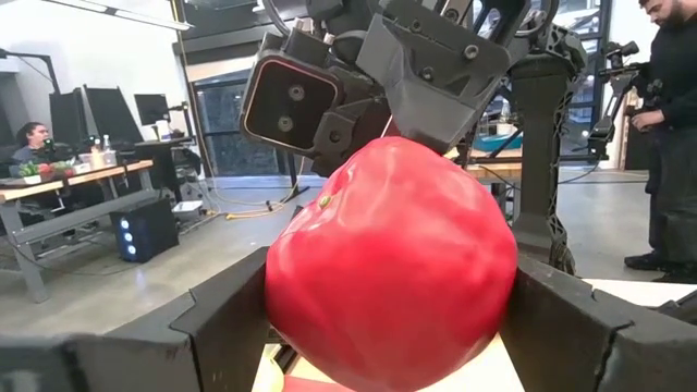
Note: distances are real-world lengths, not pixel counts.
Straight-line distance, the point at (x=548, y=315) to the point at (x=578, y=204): thirteen feet.
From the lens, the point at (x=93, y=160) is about ten feet away.
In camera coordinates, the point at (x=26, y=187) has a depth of eight feet.
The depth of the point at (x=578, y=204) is eleven feet.
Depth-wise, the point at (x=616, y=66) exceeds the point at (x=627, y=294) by four feet.
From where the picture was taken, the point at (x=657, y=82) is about six feet away.
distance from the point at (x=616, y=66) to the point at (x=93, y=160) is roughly thirteen feet
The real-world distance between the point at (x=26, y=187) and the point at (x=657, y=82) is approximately thirteen feet.
